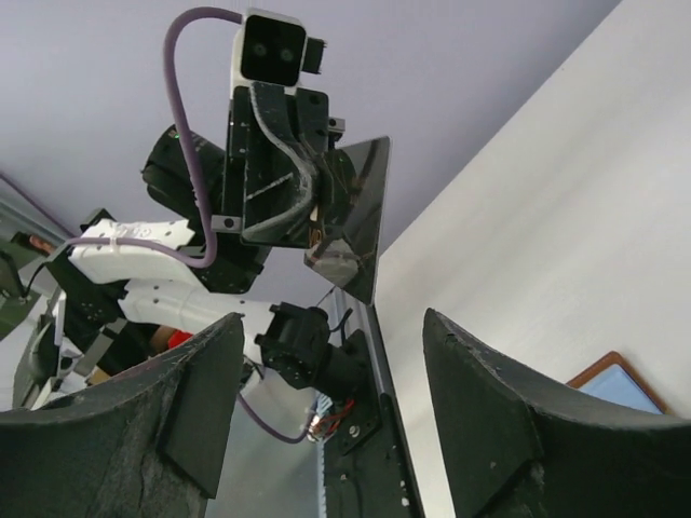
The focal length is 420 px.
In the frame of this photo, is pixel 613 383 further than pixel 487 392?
Yes

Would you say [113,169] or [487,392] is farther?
[113,169]

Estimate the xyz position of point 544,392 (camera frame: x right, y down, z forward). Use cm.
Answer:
(3.8, 2.5, 8.1)

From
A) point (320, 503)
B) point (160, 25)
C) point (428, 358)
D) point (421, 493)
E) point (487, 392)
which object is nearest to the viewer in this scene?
point (487, 392)

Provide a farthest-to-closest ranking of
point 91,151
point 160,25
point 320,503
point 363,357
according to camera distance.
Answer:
point 91,151
point 160,25
point 363,357
point 320,503

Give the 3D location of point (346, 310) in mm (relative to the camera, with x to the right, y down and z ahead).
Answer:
(1, 83, 743)

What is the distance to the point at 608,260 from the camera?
0.375 meters

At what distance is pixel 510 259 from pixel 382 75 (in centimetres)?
40.0

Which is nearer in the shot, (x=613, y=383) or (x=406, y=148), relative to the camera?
(x=613, y=383)

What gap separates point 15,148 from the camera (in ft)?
2.280

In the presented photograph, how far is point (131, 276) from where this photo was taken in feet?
1.558

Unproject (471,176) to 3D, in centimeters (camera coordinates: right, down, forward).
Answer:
(20.3, -13.9, 68.0)

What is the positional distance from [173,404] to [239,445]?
2.569 feet

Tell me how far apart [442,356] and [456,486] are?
34 millimetres

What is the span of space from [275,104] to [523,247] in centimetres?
33.9

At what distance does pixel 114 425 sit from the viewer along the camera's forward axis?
6.2 centimetres

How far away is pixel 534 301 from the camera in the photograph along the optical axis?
0.417 m

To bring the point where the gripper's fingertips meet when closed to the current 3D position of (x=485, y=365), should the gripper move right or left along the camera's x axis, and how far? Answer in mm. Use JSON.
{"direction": "right", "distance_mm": 36}

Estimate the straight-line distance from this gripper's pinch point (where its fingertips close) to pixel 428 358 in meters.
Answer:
0.034

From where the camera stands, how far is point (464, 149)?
76.3cm

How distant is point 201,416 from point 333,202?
101 millimetres

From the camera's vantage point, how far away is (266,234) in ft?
0.798

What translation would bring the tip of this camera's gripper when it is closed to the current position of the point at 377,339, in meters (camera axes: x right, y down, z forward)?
(0.050, 0.090, 0.458)

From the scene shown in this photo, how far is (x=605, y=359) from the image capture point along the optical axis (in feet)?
1.058

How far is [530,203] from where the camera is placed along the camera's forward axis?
0.514 metres

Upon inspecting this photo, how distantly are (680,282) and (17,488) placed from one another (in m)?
0.391

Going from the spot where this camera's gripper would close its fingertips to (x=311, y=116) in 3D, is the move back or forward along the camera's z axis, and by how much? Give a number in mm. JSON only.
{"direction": "forward", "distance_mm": 113}
